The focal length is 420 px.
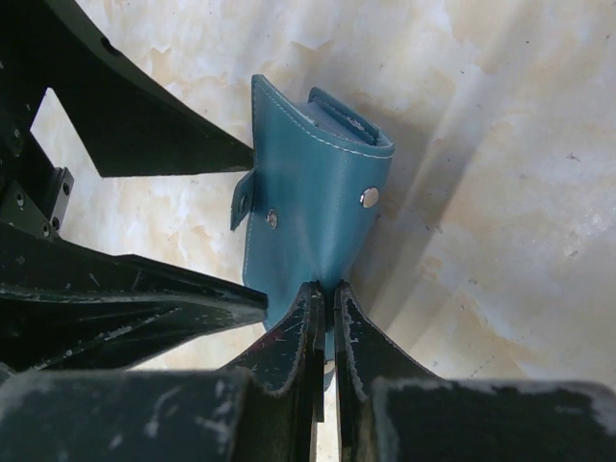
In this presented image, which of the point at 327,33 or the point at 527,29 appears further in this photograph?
the point at 327,33

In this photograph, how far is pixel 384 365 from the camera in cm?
7.7

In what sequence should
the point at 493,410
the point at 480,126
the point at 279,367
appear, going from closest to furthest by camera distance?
the point at 493,410
the point at 279,367
the point at 480,126

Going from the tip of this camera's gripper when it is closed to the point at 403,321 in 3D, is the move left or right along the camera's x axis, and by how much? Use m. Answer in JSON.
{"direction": "right", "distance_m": 0.030}

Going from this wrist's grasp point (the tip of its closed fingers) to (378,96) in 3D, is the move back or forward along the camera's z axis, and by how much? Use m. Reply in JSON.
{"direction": "forward", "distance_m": 0.020}

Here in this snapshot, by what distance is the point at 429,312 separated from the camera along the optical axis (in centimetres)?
15.5

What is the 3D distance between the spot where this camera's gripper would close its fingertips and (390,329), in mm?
37

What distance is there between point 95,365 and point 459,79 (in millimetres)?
165

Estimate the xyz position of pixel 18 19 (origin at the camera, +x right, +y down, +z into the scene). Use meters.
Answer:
(-0.100, -0.074, 0.152)

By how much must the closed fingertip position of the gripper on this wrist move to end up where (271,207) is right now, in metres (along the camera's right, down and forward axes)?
(-0.022, -0.031, 0.020)

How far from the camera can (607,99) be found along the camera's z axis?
112 mm

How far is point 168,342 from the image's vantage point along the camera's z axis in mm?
162

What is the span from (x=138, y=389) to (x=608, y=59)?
14.1 centimetres

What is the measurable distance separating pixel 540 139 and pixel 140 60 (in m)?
0.295

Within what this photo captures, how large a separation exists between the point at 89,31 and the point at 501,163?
160 millimetres

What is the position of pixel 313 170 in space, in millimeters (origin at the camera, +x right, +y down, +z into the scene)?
(2, -19, 131)

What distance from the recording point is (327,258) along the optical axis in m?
0.135

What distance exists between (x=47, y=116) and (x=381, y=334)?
1.713ft

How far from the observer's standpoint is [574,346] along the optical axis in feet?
0.393

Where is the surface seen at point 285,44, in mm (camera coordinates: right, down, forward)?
(-11, -92, 207)

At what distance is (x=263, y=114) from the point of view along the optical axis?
161 millimetres

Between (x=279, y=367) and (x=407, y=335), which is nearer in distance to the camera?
(x=279, y=367)

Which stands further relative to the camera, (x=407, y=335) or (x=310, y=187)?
(x=407, y=335)

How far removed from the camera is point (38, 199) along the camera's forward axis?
0.181 metres

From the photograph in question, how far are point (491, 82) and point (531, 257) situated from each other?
6.0 centimetres

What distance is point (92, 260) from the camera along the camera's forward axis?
0.126m

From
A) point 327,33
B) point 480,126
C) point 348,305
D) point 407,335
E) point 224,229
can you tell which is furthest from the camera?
point 224,229
